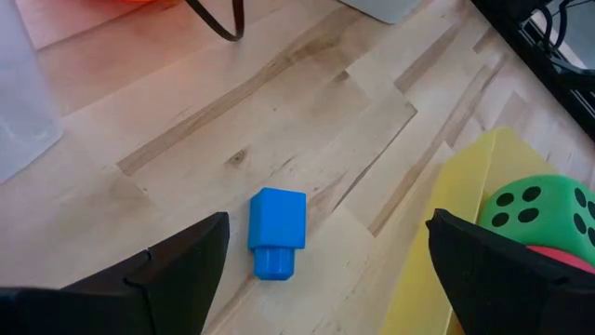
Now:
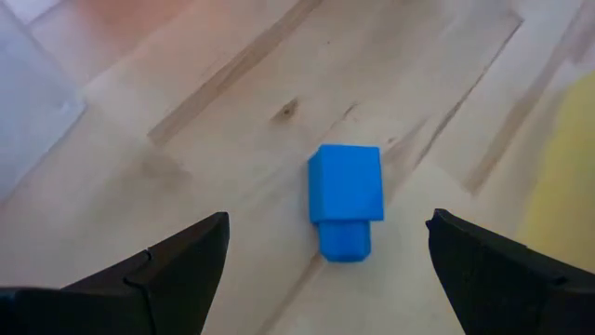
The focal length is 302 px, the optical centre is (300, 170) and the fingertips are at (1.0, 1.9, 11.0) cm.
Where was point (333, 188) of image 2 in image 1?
[269, 221]
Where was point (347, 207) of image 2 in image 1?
[278, 237]
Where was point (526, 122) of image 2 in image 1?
[415, 184]
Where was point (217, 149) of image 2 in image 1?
[176, 182]
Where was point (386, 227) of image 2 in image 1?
[306, 255]
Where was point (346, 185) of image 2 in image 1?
[279, 219]
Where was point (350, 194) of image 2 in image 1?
[281, 226]
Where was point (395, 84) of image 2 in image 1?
[323, 146]
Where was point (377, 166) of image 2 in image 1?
[304, 207]
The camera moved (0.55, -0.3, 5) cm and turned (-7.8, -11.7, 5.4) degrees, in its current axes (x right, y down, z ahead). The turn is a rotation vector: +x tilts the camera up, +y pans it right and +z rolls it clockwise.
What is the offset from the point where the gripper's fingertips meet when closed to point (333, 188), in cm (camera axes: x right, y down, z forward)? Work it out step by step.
In image 1: (269, 221)
Lens distortion: small
With the camera's turn undone = (269, 221) rotated by (7.8, 11.7, -5.4) degrees = (334, 179)
Parallax in y = 179 − 188 = -9 px, too small to triangulate
Estimated depth ≈ 14.9 cm
Right of the camera = (x − centre x) × depth / focal length = (333 − 300) × 14.9 / 302 = 1.6 cm
Down from the camera = (y − centre y) × depth / focal length = (188 − 170) × 14.9 / 302 = 0.9 cm
From the fingertips = (right, down, depth) − fingertips = (1.6, 0.9, 14.9) − (1.0, 1.9, 11.0) = (0.6, -1.0, 3.9) cm
Would the fingertips close on that exact spot? no
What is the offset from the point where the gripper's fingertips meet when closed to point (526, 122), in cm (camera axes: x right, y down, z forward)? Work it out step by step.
In image 1: (415, 184)
Lens distortion: small, but the parallax is too slight for a reliable depth
Estimated depth ≈ 22.0 cm
Right of the camera ≈ 16.7 cm
Down from the camera ≈ -3.5 cm
From the fingertips = (right, down, depth) − fingertips = (16.7, -3.5, 22.0) − (1.0, 1.9, 11.0) = (15.7, -5.4, 11.0) cm
Would the fingertips close on that exact spot? no
